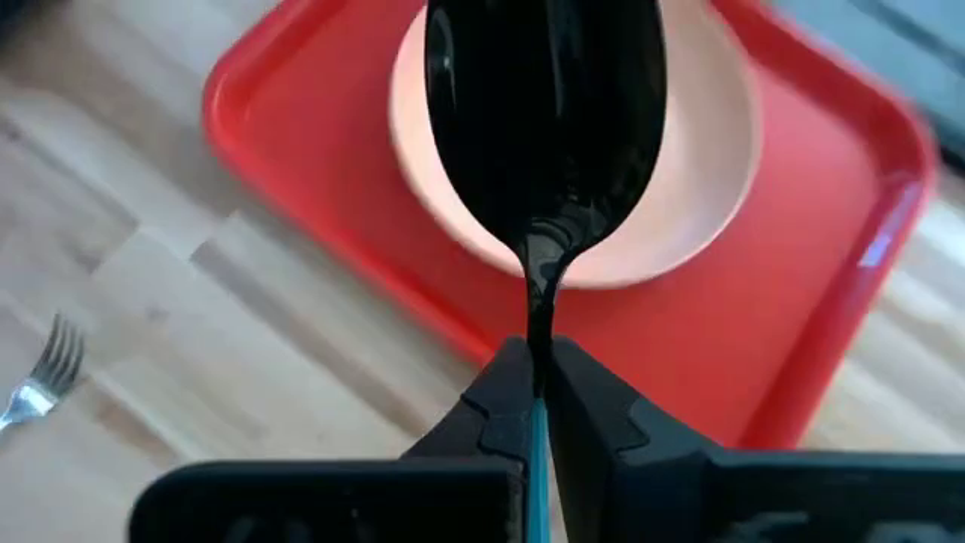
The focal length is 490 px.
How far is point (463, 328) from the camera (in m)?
0.316
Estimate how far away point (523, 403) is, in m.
0.073
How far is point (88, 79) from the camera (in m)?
0.343
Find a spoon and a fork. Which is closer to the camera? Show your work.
Spoon: pixel (548, 67), depth ≈ 9.3 cm
Fork: pixel (45, 386), depth ≈ 29.5 cm
Depths: 9.3 < 29.5
Answer: spoon
